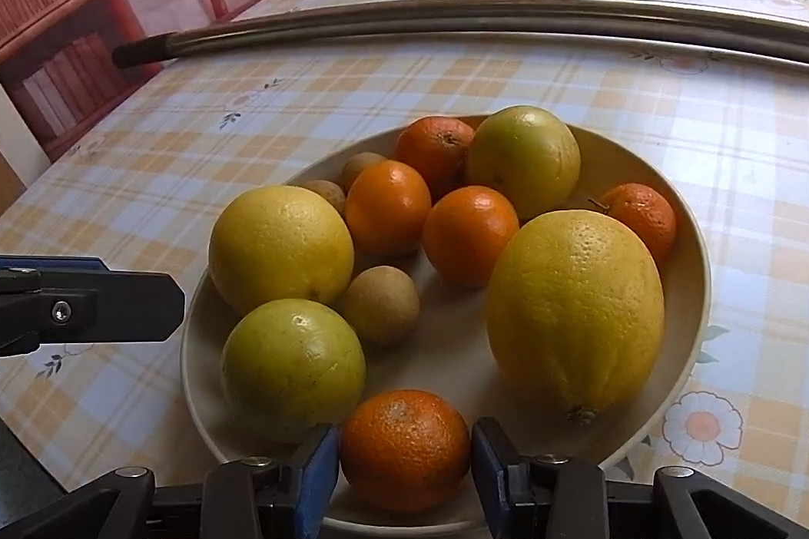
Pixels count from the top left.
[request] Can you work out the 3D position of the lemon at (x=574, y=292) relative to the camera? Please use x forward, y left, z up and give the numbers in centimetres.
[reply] (14.4, -4.4, 0.2)
